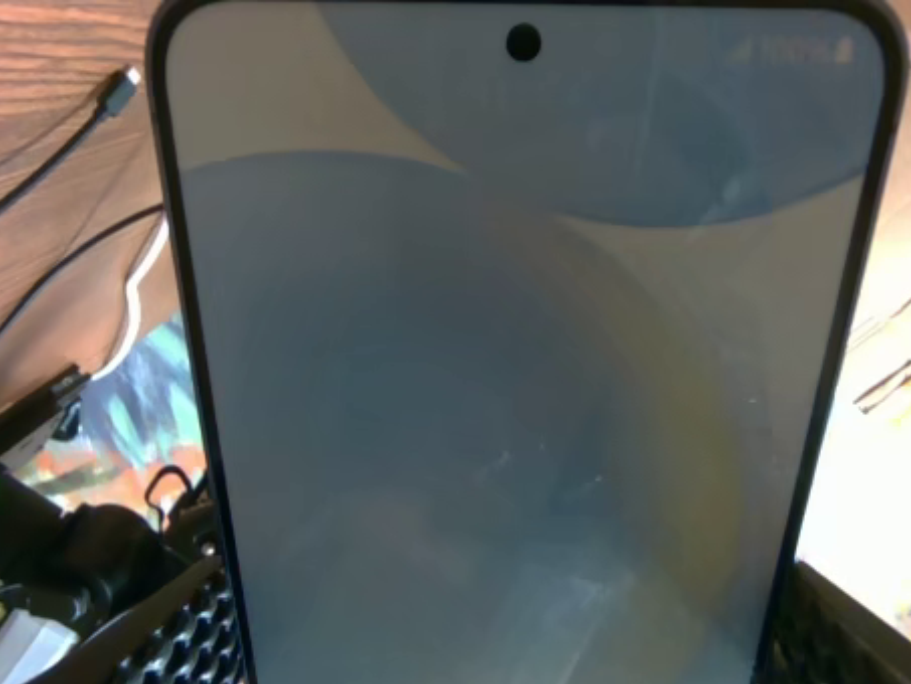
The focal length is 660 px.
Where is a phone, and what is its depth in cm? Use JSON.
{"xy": [519, 202], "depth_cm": 7.1}
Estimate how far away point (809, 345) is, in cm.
7.6
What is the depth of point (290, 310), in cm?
7.7
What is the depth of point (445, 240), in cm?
7.3
